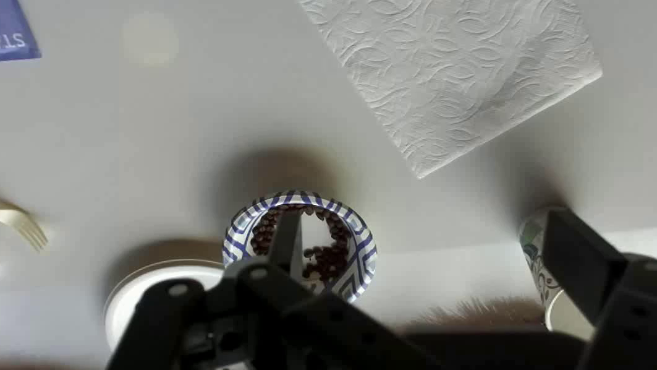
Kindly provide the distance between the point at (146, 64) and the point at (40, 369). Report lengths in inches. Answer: 17.5 in
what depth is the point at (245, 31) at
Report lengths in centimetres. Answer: 37.5 cm
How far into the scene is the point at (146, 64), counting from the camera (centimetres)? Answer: 39.1 cm
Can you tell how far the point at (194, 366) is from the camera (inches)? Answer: 4.3 in
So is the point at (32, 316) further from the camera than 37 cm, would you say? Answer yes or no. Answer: Yes
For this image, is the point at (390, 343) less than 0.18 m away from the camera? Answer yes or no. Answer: Yes
